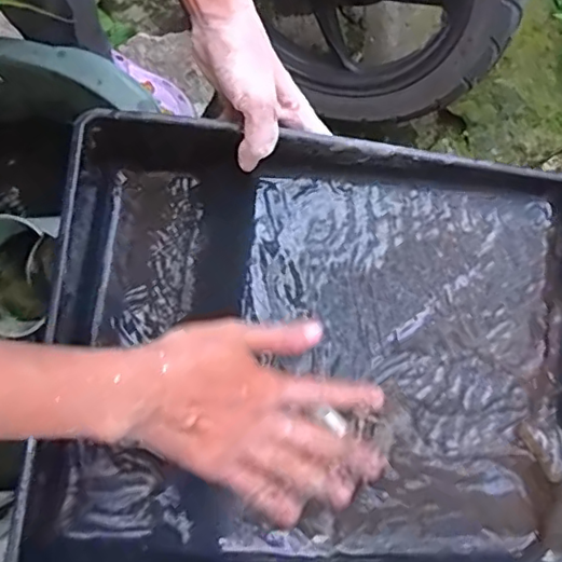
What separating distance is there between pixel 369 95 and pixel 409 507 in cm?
55.0

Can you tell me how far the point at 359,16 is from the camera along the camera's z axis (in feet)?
3.184

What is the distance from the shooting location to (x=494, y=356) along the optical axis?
45.9 cm

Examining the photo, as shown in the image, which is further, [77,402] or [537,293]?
[537,293]

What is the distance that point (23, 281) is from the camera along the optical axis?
856 millimetres

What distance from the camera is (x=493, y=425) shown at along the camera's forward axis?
0.457 metres

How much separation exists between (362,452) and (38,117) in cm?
66.2

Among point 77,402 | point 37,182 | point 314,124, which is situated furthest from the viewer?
point 37,182

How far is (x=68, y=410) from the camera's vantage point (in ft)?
1.136

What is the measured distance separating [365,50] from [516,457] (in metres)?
0.703

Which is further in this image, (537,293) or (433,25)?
(433,25)

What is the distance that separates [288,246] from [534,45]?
68.5 cm

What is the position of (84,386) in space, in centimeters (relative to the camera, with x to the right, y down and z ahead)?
(-9.8, 5.1, 34.7)

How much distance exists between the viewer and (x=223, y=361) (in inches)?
15.84

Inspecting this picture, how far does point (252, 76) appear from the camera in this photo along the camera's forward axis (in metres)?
0.392

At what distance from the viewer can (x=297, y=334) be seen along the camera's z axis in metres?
0.433

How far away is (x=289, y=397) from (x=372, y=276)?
103 millimetres

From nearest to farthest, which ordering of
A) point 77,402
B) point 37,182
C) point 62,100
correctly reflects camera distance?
point 77,402 < point 62,100 < point 37,182

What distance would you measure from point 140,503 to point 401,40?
0.779 metres

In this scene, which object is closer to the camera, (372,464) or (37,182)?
(372,464)

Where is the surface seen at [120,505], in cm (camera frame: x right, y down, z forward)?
(-10.1, 14.1, 44.8)

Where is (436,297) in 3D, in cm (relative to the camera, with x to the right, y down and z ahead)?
(11.5, 1.1, 46.1)

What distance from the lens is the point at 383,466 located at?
0.438m
